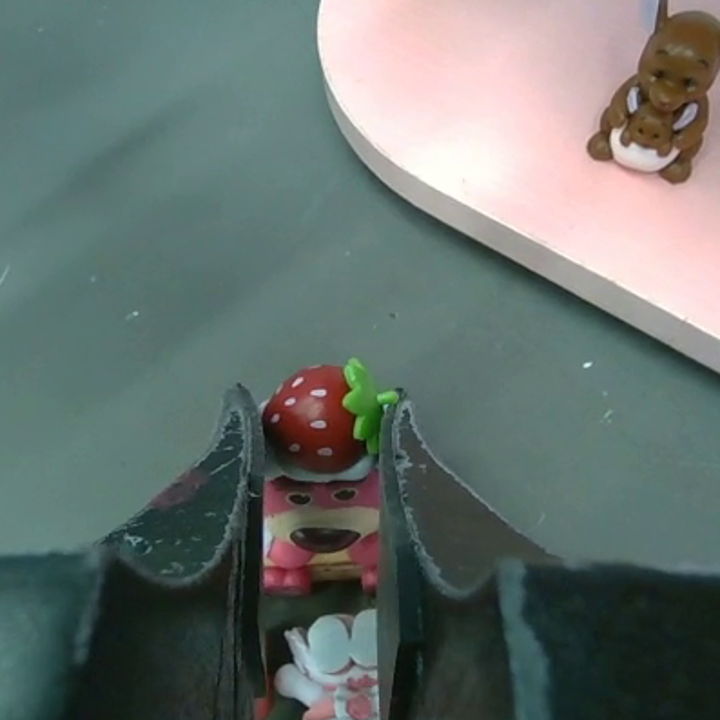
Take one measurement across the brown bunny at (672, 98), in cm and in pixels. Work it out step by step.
Physical size: about 4.3 cm
Edges: (645, 172), (704, 13)
Size in the image = sqrt((704 - 645)^2 + (172 - 13)^2) = 170 px
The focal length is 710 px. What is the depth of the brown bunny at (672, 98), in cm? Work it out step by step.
Distance from the camera = focal length * physical size / size in the image = 710 * 4.3 / 170 = 18.0 cm
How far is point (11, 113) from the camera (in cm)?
27.7
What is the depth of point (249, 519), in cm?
8.4
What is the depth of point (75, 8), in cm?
30.2
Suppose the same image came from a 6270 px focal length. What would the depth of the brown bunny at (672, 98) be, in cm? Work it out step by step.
Distance from the camera = focal length * physical size / size in the image = 6270 * 4.3 / 170 = 158.6 cm
